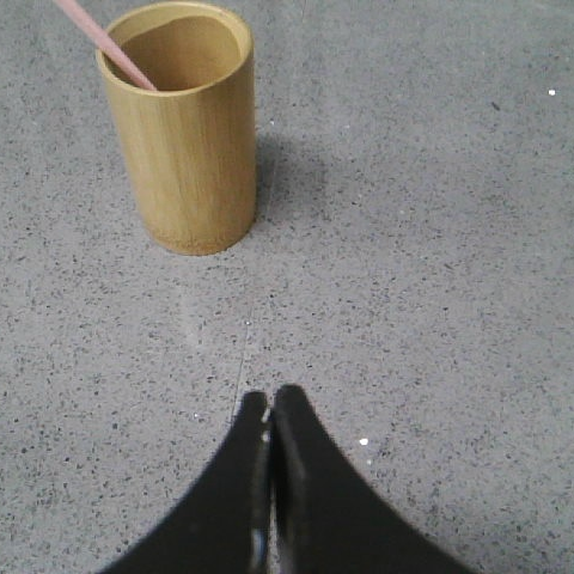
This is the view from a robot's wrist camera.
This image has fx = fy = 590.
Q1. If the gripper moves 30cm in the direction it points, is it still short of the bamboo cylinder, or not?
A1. nope

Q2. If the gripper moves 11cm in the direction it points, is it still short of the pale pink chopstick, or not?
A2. yep

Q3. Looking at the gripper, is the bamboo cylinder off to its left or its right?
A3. left

